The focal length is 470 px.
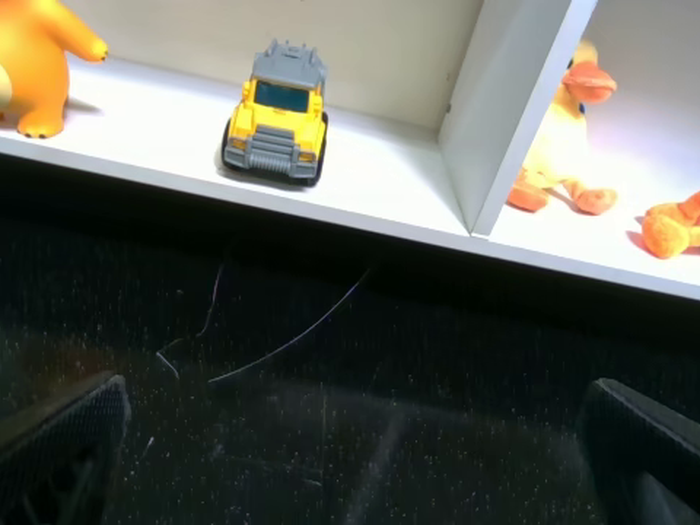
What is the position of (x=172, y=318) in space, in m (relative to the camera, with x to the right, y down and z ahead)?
(-0.118, 0.037, 0.308)

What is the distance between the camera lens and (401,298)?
0.39m

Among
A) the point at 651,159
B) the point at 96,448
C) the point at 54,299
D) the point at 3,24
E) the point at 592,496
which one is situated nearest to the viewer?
the point at 96,448

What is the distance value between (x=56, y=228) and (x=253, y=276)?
0.16m

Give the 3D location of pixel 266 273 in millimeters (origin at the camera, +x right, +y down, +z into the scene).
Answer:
(-67, 9, 372)

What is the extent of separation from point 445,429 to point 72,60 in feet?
1.41

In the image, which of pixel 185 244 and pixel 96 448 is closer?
pixel 96 448

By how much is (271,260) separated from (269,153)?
0.13 meters

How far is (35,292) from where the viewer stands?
0.977ft

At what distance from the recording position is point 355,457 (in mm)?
257

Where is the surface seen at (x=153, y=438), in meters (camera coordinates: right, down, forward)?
(-0.101, 0.091, 0.238)

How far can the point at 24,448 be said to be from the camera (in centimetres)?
6.8

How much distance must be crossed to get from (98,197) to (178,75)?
0.447 ft

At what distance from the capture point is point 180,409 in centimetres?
25.5

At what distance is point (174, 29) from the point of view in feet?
1.38

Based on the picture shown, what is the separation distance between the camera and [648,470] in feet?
0.26

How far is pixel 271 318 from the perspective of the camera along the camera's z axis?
0.33 m

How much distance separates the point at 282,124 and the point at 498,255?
0.520 feet

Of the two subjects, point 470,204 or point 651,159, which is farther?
point 651,159

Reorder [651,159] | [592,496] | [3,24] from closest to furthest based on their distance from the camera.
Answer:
[3,24] → [592,496] → [651,159]

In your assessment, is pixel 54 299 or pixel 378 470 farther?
pixel 54 299

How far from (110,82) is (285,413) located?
309mm

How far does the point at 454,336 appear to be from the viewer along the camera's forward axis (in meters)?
0.36
